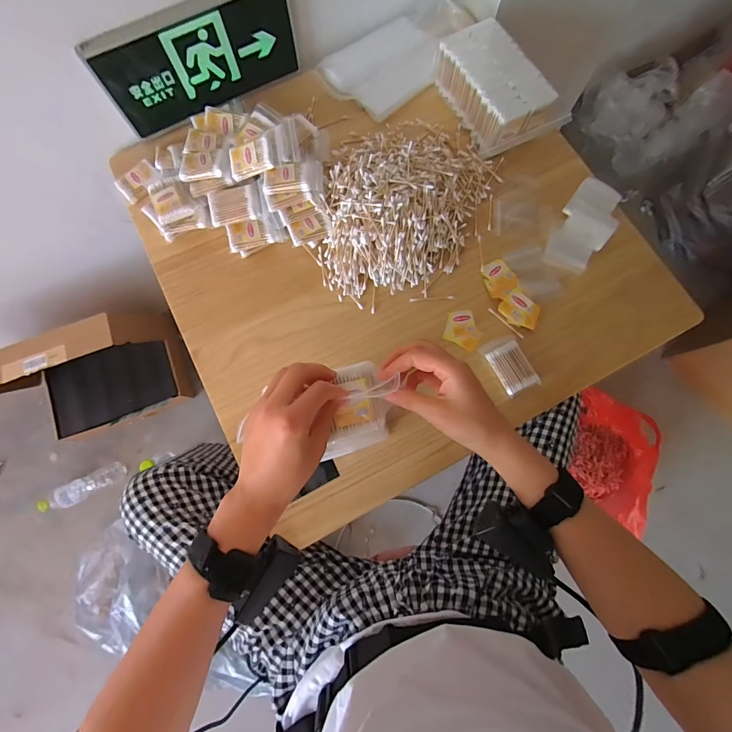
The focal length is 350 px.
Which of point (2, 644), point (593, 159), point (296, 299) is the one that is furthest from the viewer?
point (593, 159)

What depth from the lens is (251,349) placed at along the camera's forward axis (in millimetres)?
583

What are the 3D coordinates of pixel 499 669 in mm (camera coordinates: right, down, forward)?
(116, 263, 306)

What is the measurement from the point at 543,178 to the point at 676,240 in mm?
1046

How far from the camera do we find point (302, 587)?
495 mm

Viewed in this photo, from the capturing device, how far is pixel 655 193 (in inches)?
52.12

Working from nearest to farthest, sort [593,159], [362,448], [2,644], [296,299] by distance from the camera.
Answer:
[362,448] < [296,299] < [2,644] < [593,159]

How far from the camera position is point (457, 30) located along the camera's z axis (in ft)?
2.115

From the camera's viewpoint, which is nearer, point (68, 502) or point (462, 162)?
point (462, 162)

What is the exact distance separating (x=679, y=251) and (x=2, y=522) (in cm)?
241.1

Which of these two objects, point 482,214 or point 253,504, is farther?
point 482,214

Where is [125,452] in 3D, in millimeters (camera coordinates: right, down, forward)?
(-724, 259, 1066)

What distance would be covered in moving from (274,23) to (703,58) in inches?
70.40

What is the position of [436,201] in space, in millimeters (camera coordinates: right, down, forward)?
(116, -272, 584)

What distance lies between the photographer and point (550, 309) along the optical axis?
611 mm

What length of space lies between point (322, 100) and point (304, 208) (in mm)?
270

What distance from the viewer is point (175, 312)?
1.941ft

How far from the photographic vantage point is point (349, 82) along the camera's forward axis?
0.660 meters

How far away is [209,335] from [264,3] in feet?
1.778

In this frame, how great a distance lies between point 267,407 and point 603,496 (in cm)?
116.3

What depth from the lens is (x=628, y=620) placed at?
10.97 inches

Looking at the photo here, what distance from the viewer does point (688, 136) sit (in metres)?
1.232
